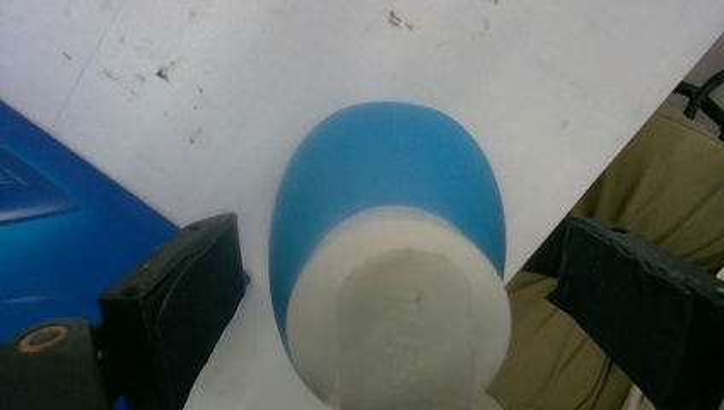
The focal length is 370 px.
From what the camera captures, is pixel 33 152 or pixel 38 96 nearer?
pixel 33 152

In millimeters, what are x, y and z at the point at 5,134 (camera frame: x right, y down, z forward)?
(-196, -39, 203)

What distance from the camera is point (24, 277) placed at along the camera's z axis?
5.49 inches

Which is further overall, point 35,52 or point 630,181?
point 630,181

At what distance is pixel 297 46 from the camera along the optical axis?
223 mm

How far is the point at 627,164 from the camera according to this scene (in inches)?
14.27

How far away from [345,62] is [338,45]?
0.035ft

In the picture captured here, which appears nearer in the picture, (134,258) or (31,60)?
(134,258)

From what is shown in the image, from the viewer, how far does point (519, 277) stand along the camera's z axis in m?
0.431

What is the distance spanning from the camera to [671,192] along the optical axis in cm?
35.6

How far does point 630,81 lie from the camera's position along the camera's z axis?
227 mm

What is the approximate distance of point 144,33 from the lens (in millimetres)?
222

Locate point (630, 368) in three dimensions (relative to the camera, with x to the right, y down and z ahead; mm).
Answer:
(55, 33, 75)

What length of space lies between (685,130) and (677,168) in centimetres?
3.8

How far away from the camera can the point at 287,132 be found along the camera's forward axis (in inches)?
9.15

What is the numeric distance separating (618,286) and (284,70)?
0.205 meters

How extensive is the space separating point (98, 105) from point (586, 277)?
0.272 m

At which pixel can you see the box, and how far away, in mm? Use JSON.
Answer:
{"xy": [58, 238], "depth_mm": 166}
